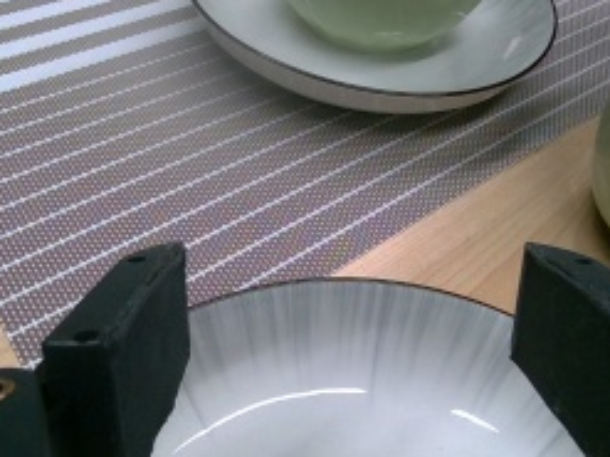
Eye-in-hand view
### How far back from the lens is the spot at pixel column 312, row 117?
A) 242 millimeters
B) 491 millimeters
A

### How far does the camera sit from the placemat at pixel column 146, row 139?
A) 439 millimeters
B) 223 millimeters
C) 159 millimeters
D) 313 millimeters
B

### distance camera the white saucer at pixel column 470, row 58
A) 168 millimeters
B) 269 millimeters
B

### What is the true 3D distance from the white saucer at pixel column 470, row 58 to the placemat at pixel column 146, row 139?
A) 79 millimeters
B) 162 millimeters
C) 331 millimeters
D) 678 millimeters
B

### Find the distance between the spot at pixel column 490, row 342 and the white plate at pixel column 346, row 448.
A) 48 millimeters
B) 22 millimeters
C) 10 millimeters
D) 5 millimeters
A

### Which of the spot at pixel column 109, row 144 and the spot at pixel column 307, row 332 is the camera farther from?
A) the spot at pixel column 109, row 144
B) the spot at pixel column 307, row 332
A

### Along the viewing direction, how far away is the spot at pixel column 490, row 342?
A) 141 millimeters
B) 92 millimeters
A

